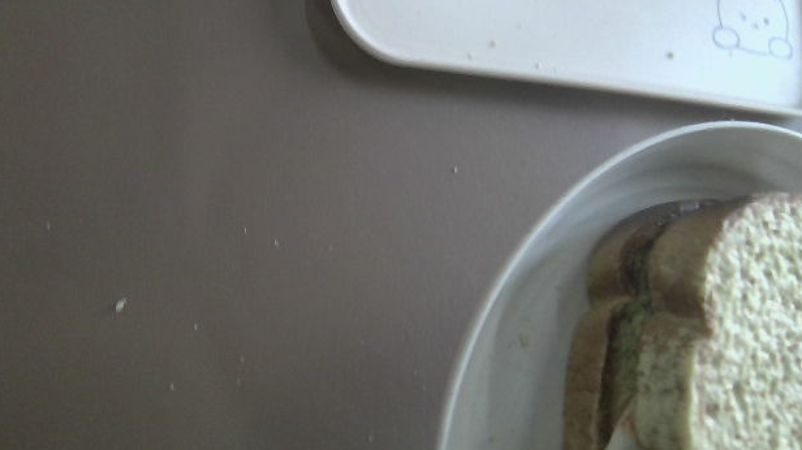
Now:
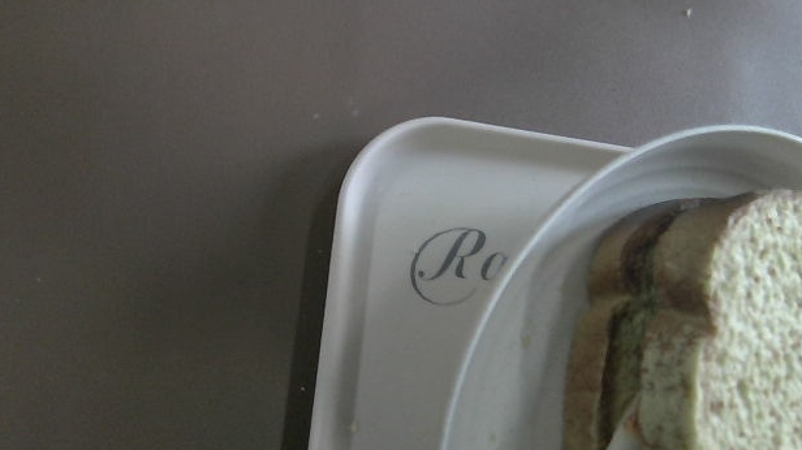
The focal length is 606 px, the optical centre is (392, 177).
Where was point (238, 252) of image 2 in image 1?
out of view
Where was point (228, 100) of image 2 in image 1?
out of view
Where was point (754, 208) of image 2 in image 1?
moved
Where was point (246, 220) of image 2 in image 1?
out of view
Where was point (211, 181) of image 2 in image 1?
out of view
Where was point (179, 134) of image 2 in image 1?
out of view
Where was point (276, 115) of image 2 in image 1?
out of view
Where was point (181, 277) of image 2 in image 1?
out of view
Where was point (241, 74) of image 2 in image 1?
out of view
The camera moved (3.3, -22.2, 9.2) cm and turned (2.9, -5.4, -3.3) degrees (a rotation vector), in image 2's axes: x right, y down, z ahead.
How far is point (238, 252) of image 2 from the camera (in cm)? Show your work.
Same point in image 1: out of view, so can't triangulate
Depth by eye: about 19.5 cm
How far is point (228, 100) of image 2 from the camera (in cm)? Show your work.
Same point in image 1: out of view, so can't triangulate
Depth by eye: about 20.1 cm
